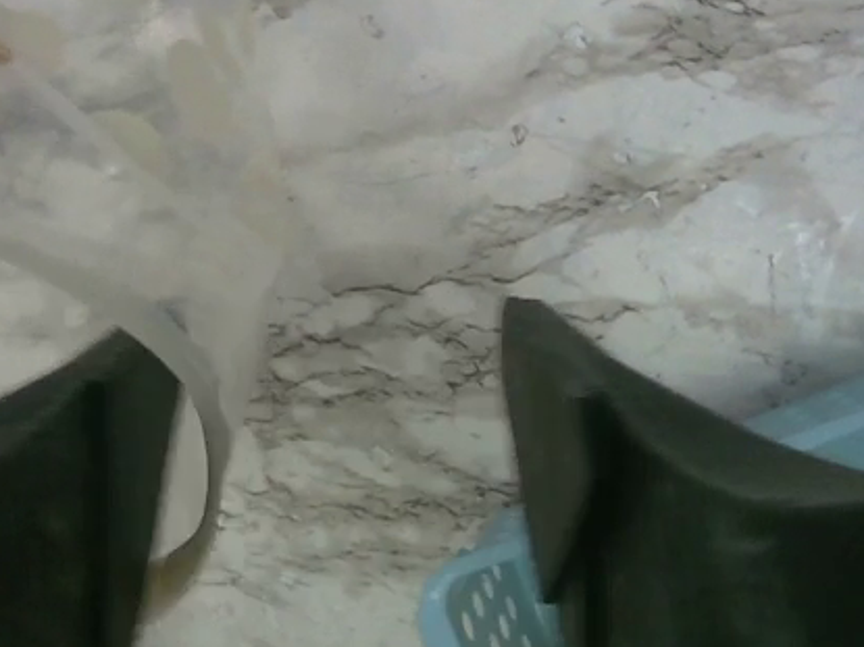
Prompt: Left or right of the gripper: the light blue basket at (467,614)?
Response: right

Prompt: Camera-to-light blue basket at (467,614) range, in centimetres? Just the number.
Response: 25.5

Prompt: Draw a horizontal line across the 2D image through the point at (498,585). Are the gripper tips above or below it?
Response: above

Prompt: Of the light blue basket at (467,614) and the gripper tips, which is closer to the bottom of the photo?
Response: the light blue basket at (467,614)

